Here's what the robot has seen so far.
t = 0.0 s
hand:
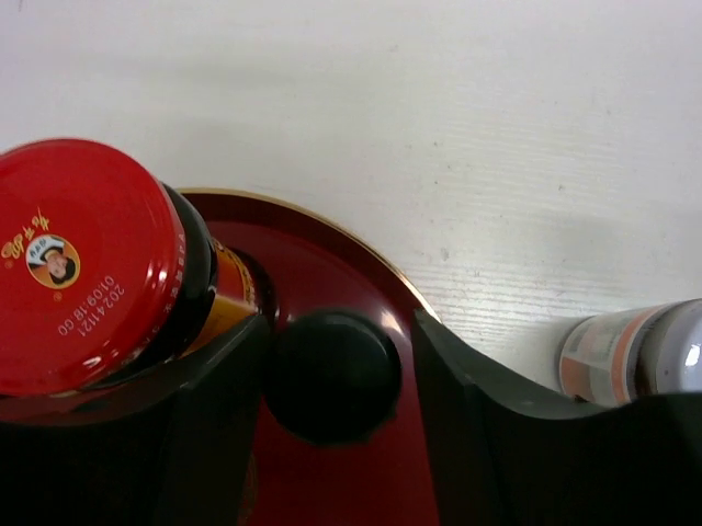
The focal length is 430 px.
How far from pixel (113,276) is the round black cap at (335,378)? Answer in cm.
6.4
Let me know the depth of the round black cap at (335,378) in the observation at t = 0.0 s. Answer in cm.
12.4
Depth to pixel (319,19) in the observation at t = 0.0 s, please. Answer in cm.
27.6
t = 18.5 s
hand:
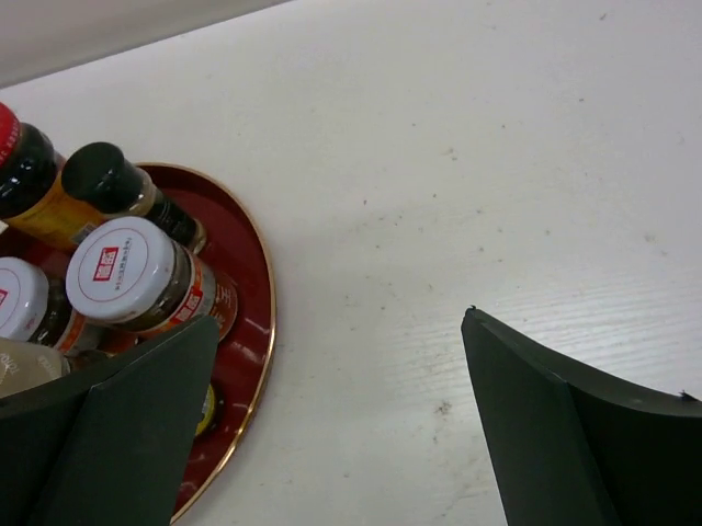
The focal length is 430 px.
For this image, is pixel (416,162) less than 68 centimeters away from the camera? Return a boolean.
true
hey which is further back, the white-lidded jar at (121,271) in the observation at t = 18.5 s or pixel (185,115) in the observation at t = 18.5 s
pixel (185,115) in the observation at t = 18.5 s
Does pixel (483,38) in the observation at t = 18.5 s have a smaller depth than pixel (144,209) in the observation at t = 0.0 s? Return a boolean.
false
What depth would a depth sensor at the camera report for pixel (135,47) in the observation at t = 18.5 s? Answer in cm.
48.9
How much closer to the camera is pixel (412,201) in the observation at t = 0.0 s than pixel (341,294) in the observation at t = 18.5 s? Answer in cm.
6.0
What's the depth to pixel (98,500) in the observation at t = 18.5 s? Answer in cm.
8.0
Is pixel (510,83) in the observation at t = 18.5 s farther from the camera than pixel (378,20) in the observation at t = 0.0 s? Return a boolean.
true
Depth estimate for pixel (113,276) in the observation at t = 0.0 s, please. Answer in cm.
10.2
